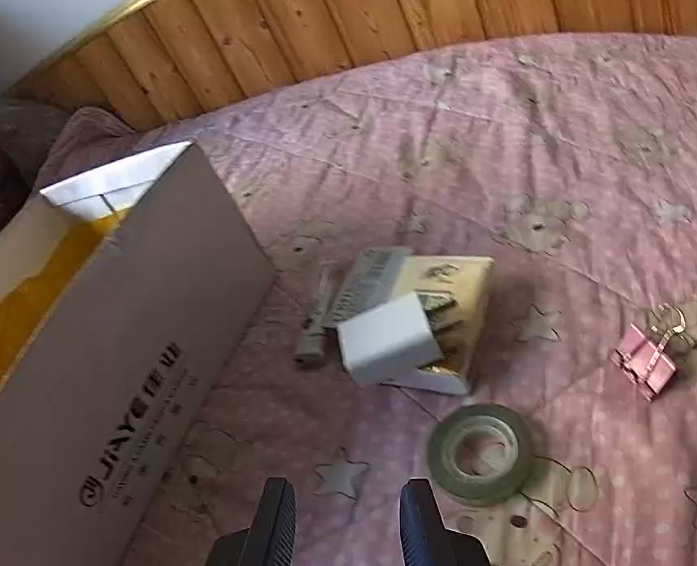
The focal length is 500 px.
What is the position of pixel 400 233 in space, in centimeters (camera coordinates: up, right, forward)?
(3.4, 3.6, 34.5)

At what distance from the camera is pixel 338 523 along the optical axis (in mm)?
211

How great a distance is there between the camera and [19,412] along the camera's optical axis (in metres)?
0.186

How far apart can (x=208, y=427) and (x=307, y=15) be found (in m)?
0.547

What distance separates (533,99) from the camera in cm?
42.1

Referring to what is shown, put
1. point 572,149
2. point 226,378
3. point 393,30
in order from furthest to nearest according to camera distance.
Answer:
point 393,30 → point 572,149 → point 226,378

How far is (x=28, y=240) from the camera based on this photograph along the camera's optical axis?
1.267 ft

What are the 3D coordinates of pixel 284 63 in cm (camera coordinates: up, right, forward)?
(31.7, -8.9, 66.4)

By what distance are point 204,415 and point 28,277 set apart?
0.787 ft

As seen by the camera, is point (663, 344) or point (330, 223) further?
point (330, 223)

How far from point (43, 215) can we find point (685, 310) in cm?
49.5

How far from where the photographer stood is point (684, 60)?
40.0cm

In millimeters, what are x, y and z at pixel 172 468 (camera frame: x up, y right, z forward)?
(-108, -106, 271)

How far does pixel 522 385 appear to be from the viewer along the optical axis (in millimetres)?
229

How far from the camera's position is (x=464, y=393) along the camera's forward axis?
0.774 feet

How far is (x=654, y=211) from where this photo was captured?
27.6cm

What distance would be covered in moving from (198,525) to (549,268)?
0.244 m

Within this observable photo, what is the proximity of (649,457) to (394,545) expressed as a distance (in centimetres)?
11.9

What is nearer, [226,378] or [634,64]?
[226,378]

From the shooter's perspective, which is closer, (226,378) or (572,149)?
(226,378)

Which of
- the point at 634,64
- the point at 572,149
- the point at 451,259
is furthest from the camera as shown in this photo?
the point at 634,64

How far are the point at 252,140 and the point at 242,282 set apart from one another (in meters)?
0.315

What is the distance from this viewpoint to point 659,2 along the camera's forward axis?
428 mm
